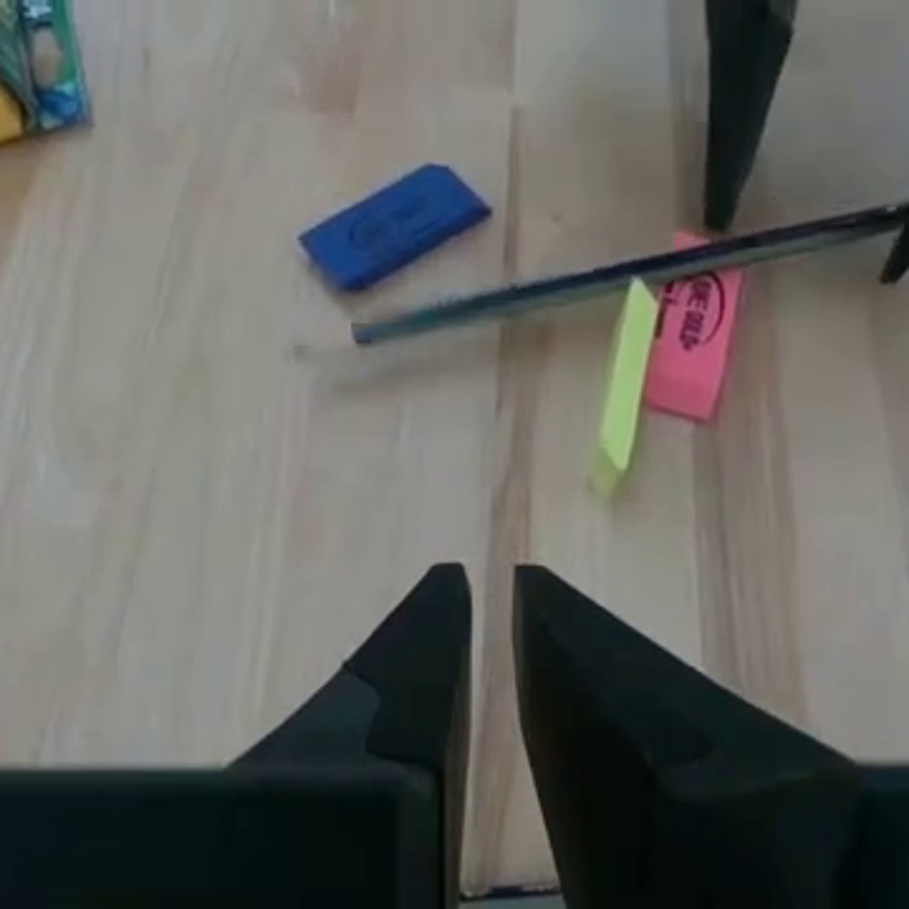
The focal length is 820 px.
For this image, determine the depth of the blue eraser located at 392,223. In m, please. 0.213
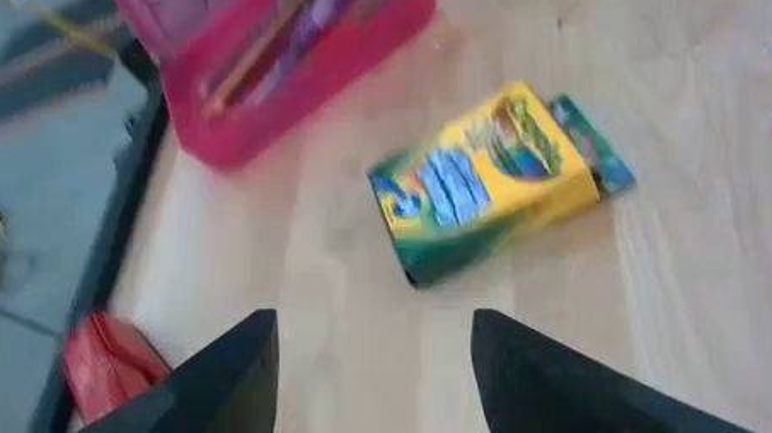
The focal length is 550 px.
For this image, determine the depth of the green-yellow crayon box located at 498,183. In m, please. 0.261
